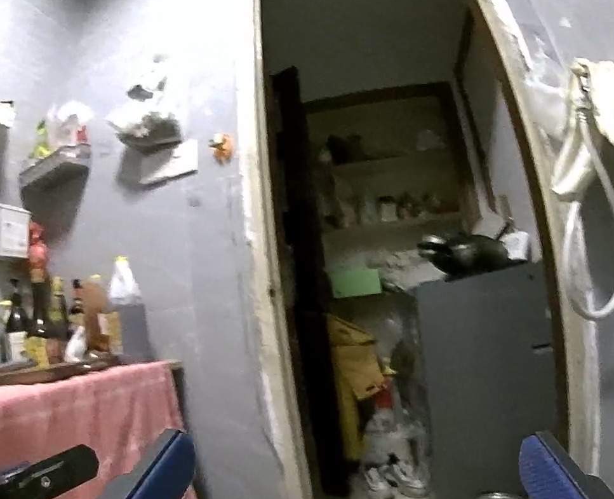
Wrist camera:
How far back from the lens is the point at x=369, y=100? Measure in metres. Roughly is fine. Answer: Its depth is about 2.2 metres.
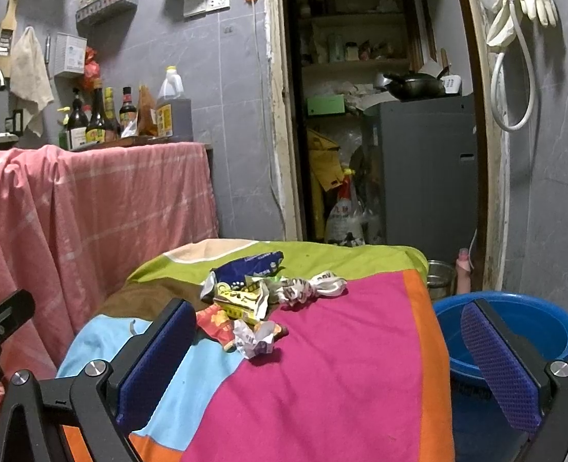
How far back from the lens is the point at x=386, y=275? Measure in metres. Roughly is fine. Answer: Its depth is about 0.4 metres.
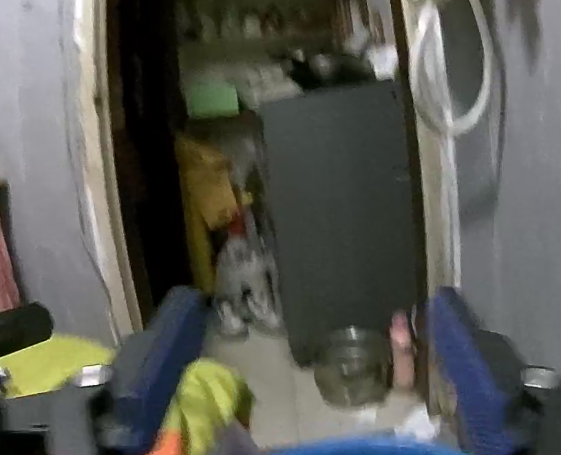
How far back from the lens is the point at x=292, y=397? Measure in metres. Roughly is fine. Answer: Its depth is about 1.2 metres.
